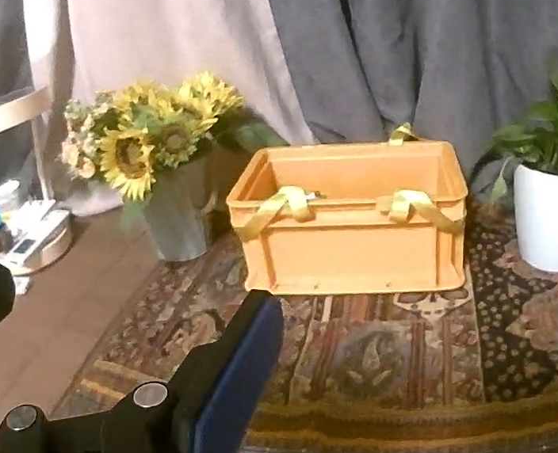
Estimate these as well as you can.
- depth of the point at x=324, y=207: 579 mm
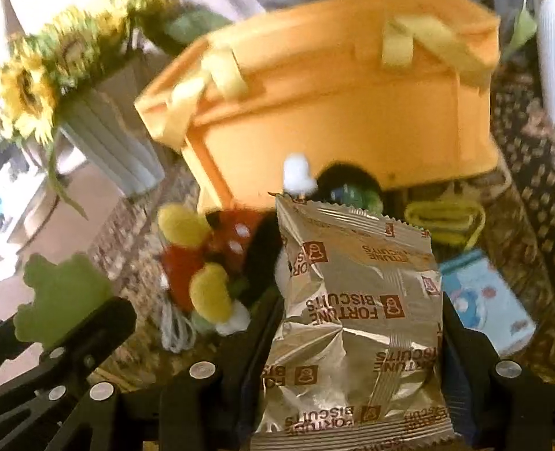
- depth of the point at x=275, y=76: 241 mm
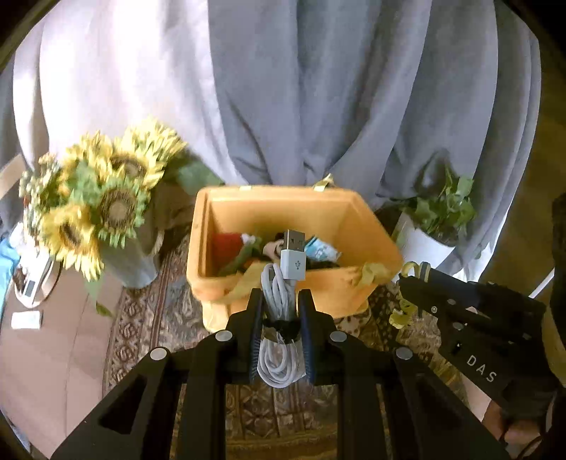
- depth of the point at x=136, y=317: 300 mm
